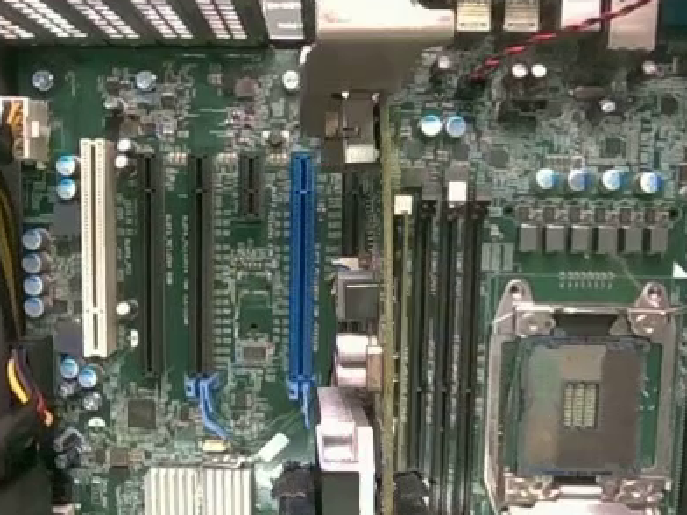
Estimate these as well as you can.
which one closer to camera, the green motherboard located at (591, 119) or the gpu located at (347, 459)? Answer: The gpu is closer to the camera.
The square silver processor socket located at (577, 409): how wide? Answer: Looks like 0.077 meters.
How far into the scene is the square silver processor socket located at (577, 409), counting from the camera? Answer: Around 0.285 meters.
